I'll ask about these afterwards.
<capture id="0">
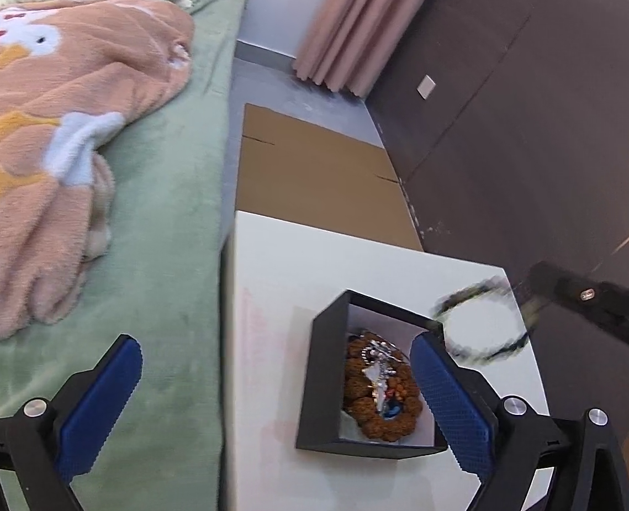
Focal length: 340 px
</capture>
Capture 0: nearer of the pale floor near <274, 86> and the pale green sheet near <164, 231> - the pale green sheet
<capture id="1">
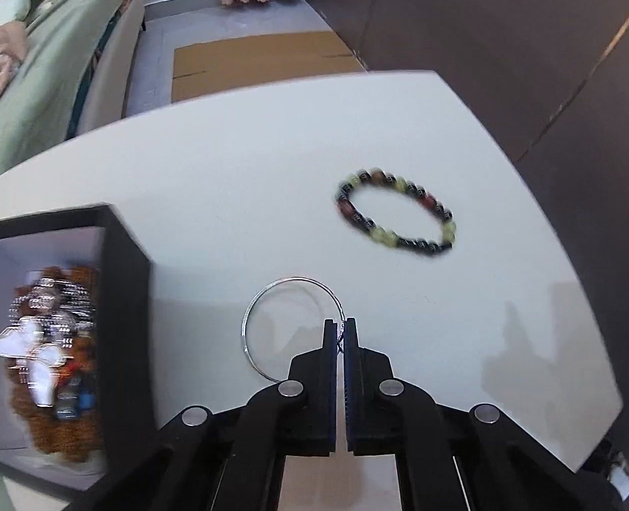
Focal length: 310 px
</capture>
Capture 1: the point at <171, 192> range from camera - 173 millimetres
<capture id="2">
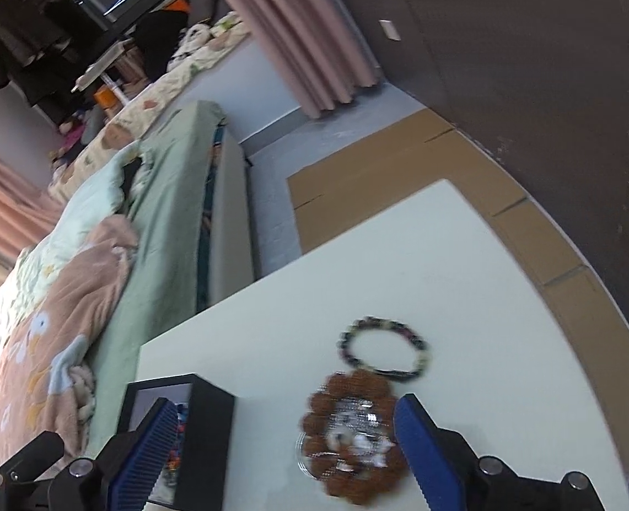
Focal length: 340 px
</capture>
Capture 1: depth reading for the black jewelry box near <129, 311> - 114 millimetres
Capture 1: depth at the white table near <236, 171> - 184 millimetres
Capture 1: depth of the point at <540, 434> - 130 millimetres
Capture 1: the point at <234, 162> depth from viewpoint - 186 millimetres
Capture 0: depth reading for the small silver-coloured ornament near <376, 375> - 259 millimetres
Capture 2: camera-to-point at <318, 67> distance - 1431 millimetres
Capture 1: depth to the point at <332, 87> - 228 millimetres
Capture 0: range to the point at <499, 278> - 495 millimetres
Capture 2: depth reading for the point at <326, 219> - 1145 millimetres
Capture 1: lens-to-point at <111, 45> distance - 543 millimetres
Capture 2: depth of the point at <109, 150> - 1587 millimetres
